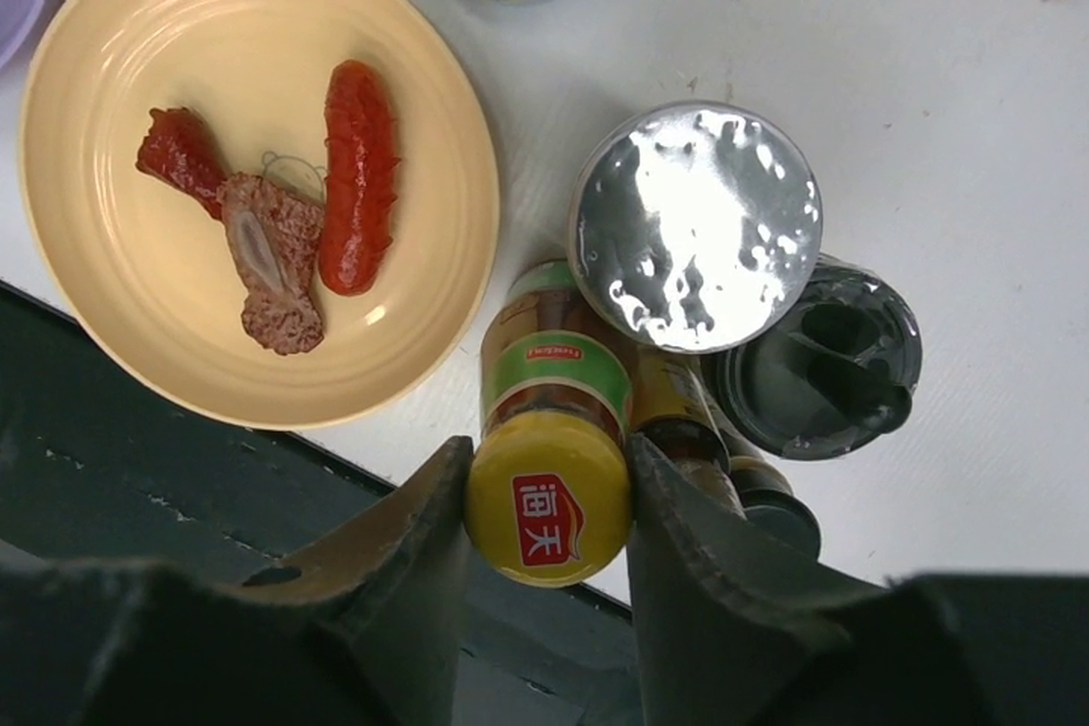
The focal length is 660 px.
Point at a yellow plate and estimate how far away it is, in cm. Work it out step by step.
Location: (232, 59)
Edges: (29, 214), (496, 214)
Size in pixels = 496 - 29 = 467 px
Real size ~ 19.7 cm
Distance = focal length * real size / size in pixels = 660 * 19.7 / 467 = 27.8 cm
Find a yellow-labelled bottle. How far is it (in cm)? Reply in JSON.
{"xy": [548, 490], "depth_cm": 11.8}
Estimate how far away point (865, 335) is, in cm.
19.0
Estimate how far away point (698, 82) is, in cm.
27.7
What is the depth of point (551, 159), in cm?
28.7
